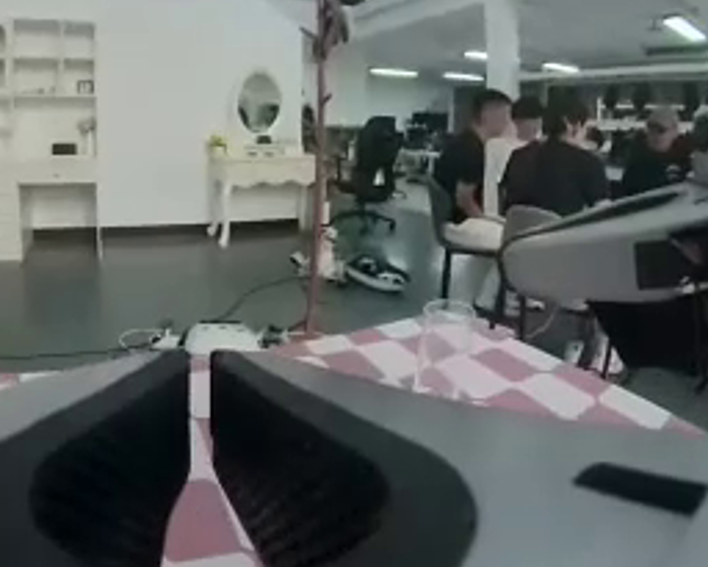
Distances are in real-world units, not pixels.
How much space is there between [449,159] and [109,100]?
104.94 inches

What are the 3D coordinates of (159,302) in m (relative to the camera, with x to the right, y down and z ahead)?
(-1.111, 0.159, 2.322)

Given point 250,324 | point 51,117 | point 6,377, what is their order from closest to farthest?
point 6,377 → point 250,324 → point 51,117

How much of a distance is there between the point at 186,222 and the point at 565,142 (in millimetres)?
3073

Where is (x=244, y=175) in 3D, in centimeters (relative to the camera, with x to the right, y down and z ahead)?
(-89.0, -88.9, 337.7)

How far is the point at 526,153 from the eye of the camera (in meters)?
1.73

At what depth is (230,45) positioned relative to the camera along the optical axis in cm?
326.7

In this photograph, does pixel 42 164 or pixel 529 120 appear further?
pixel 529 120

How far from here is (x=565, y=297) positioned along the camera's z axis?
18.7cm

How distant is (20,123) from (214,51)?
1860 millimetres

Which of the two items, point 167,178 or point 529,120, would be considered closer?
point 529,120

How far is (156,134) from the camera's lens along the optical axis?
10.298 ft

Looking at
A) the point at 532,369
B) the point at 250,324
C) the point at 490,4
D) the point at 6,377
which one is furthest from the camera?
the point at 490,4

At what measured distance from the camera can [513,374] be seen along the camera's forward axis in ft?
2.10

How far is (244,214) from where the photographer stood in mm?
3904

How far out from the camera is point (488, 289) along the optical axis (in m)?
2.87

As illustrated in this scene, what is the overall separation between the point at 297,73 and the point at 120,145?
189.1 cm

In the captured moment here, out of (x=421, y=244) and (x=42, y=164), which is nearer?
(x=42, y=164)

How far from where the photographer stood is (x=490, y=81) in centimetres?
414.1

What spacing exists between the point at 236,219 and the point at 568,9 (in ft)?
14.19

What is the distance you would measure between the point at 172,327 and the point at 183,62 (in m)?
2.44

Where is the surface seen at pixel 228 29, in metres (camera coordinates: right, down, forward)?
(-1.029, -2.288, 3.199)

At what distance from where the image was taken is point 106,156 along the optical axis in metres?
2.94
